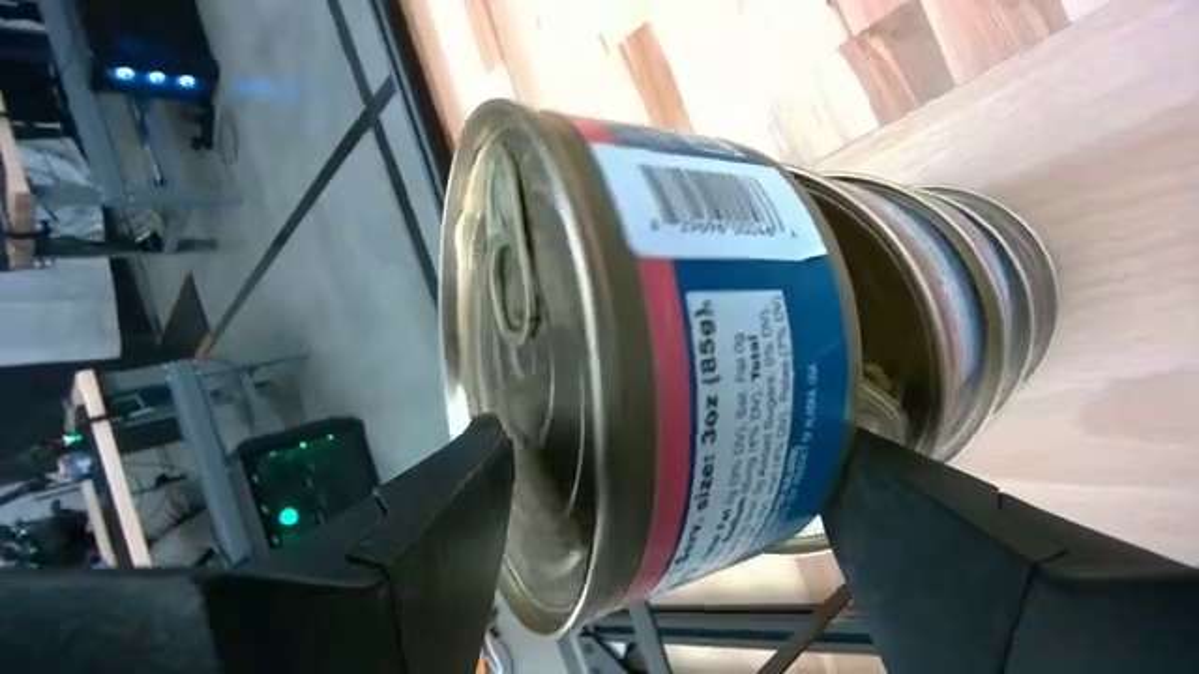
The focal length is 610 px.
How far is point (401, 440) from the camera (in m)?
2.473
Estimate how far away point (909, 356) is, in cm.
11.7
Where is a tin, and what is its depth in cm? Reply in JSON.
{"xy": [651, 319], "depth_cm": 7.6}
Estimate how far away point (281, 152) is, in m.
2.772
